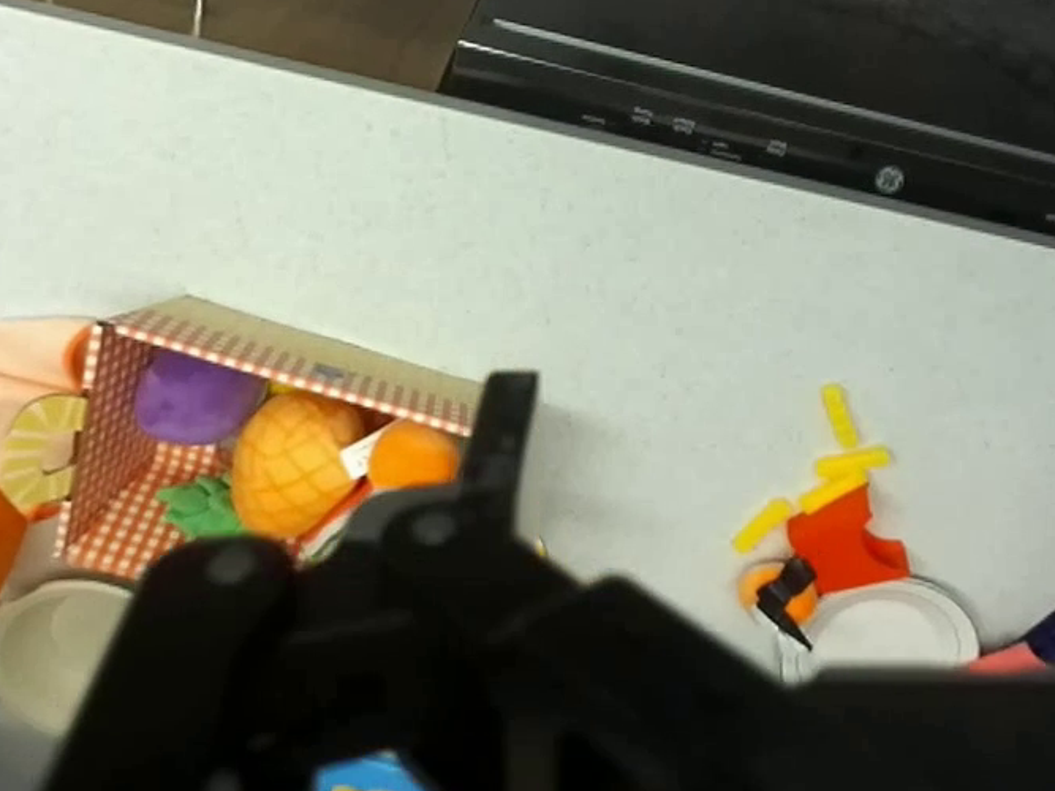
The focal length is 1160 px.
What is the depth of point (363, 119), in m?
0.739
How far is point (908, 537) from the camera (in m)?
0.869
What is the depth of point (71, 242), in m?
0.771
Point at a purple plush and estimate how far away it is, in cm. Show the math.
Location: (196, 401)
Edge pixels: (136, 386), (247, 419)
Size in pixels = √((247 − 136)² + (419 − 386)²) = 116 px
Actual size ≈ 7.3 cm
Depth = focal length × actual size / size in pixels = 1160 × 7.3 / 116 = 73.0 cm
